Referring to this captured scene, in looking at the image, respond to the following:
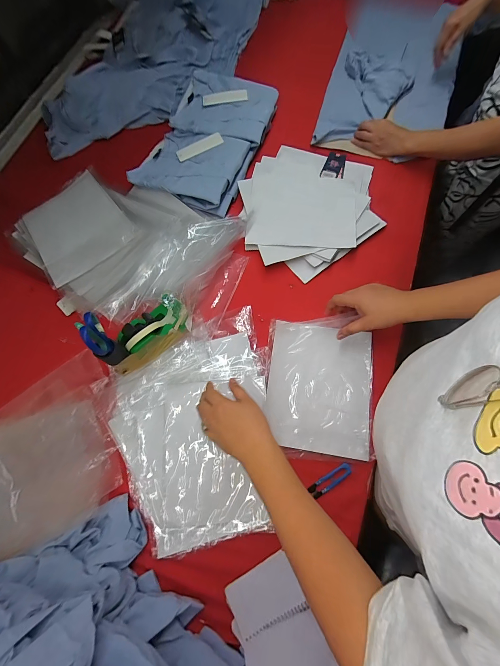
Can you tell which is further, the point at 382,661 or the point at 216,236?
the point at 216,236

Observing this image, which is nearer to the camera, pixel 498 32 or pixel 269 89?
pixel 269 89

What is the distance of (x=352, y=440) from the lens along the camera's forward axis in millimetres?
525

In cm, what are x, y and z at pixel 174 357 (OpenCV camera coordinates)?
(-16.2, 5.2, 59.3)

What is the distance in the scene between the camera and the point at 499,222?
0.90 m

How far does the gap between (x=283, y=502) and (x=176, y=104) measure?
1.01 meters

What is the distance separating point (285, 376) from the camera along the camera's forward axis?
0.57 meters

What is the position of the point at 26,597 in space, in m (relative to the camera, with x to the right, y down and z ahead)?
(-0.305, 0.361, 0.375)

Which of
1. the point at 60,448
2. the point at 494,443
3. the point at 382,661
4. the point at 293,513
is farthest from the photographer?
the point at 60,448

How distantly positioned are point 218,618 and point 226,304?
570 mm

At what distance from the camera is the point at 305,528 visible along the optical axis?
315mm

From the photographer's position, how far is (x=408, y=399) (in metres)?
0.35

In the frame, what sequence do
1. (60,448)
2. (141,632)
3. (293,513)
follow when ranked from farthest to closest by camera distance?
(60,448) → (141,632) → (293,513)

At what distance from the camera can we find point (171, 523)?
0.50m

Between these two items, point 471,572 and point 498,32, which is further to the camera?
point 498,32

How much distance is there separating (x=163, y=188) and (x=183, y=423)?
556 mm

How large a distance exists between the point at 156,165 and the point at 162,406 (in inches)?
23.71

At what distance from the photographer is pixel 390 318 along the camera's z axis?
1.623 feet

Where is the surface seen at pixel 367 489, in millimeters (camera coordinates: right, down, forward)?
(214, 284, 501)

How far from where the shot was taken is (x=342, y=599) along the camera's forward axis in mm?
270

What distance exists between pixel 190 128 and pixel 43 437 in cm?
82.0

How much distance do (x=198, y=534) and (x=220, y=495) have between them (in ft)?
0.24

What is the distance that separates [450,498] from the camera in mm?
206
